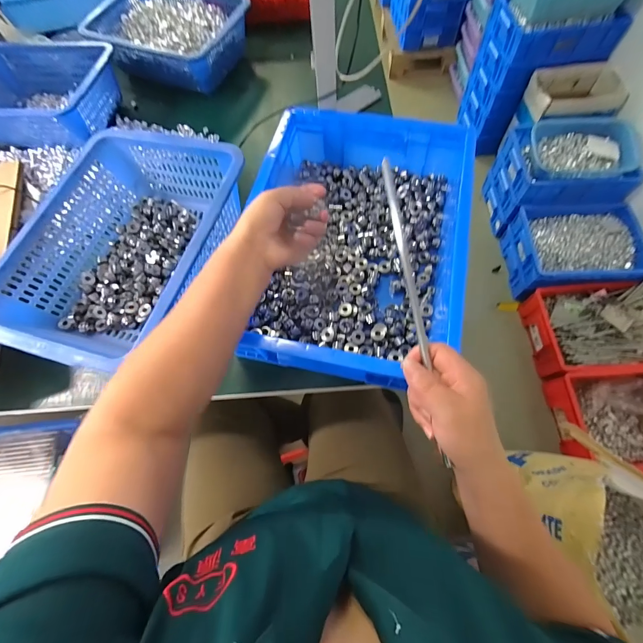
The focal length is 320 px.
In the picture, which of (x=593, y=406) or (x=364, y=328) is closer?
(x=364, y=328)

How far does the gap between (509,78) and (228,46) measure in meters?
1.257

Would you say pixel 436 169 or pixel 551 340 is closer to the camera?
pixel 436 169

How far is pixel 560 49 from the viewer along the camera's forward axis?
124.9cm

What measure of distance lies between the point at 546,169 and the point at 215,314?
144.0 centimetres

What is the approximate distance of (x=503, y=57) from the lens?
131.5cm

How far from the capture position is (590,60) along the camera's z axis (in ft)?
4.300

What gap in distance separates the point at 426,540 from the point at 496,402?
105.2 cm

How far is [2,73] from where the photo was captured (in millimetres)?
702

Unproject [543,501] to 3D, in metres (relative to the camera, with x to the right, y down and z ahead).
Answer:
(0.446, 0.360, 0.636)

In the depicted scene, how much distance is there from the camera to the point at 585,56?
4.235 feet

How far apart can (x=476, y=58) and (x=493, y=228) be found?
854 millimetres

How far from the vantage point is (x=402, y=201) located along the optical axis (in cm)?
54.5

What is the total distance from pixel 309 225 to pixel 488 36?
1748 millimetres

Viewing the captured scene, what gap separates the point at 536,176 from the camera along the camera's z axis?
48.38 inches

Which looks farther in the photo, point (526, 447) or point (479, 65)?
point (479, 65)

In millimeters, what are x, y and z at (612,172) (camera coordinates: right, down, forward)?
(1159, -595, 1232)

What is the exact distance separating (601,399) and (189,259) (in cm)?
138.5

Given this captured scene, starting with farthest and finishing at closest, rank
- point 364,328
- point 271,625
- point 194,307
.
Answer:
point 364,328, point 194,307, point 271,625

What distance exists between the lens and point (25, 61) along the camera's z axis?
73.1 centimetres

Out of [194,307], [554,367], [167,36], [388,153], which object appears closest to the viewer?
[194,307]

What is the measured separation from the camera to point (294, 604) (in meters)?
0.179

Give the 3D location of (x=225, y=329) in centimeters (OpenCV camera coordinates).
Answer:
(-9.6, 0.8, 32.9)
